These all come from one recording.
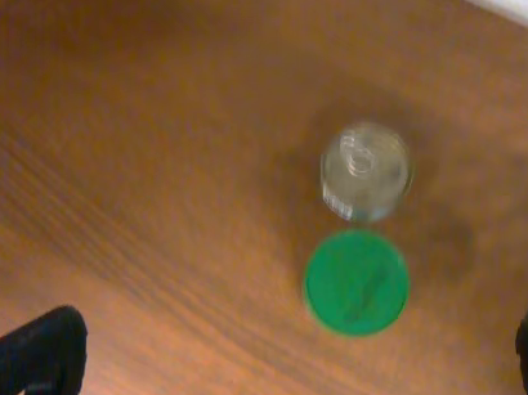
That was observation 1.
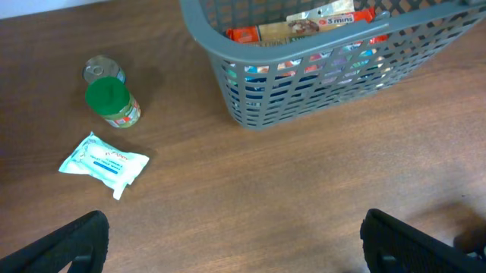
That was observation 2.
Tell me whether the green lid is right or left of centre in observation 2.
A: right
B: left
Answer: B
